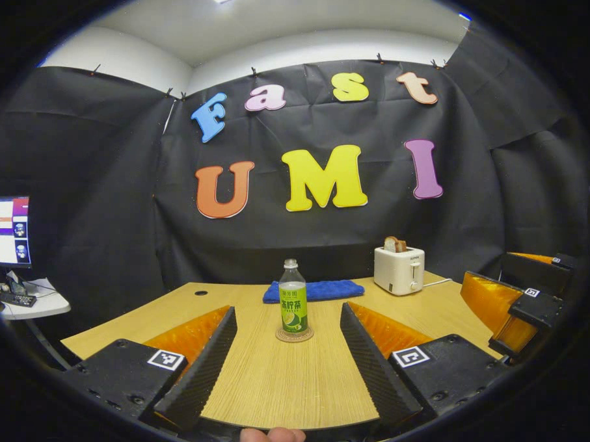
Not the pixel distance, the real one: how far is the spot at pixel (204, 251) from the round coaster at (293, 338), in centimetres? 51.2 centimetres
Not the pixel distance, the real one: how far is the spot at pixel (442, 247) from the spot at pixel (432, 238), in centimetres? 5.7 centimetres
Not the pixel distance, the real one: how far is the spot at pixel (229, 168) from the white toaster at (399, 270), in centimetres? 68.8 centimetres
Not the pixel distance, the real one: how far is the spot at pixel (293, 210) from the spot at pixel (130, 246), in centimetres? 64.8 centimetres
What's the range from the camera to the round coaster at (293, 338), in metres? 0.324 metres
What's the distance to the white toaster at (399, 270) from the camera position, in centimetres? 46.4 centimetres
